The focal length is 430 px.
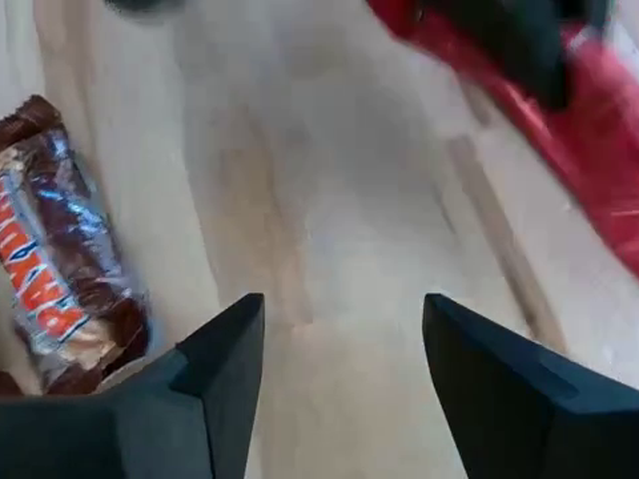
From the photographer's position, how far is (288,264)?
141mm

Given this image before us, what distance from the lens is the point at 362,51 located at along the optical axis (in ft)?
0.545

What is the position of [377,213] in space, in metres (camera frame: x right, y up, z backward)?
(0.020, 0.009, -0.147)

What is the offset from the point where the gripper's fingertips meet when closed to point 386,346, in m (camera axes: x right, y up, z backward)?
(0.012, -0.014, -0.024)

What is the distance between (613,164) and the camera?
11.4 centimetres

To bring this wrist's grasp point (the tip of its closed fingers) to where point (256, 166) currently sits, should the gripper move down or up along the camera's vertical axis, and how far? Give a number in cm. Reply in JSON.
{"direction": "up", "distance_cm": 4.4}

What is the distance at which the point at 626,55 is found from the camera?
0.545 feet

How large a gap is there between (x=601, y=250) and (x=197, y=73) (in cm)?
15.6

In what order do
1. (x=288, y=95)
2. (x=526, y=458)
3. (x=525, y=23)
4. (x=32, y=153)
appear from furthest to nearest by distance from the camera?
(x=288, y=95), (x=32, y=153), (x=525, y=23), (x=526, y=458)

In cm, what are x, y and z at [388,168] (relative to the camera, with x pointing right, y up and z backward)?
(2.4, 2.5, -15.2)

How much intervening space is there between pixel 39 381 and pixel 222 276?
2.30 inches

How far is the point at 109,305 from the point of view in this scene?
11.7 cm

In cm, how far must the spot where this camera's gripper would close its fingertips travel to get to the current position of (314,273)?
3.3

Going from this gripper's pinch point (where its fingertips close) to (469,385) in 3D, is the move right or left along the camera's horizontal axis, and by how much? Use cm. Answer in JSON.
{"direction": "right", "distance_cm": 1.9}

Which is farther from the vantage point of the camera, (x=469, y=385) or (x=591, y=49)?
(x=591, y=49)

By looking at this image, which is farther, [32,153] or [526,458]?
[32,153]

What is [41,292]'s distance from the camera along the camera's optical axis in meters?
0.114

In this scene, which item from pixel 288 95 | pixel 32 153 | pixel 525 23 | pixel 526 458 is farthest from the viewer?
pixel 288 95

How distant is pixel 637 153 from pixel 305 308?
0.321 feet

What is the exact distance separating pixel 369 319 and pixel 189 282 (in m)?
0.059

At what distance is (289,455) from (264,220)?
7.3 cm

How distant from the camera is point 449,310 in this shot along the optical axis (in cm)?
9.4

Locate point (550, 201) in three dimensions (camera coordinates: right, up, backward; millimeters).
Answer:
(79, 13, -149)

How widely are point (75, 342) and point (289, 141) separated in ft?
0.303

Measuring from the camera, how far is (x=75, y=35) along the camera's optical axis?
16.7 centimetres

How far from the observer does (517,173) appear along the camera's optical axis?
0.152m

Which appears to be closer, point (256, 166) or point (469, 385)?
point (469, 385)
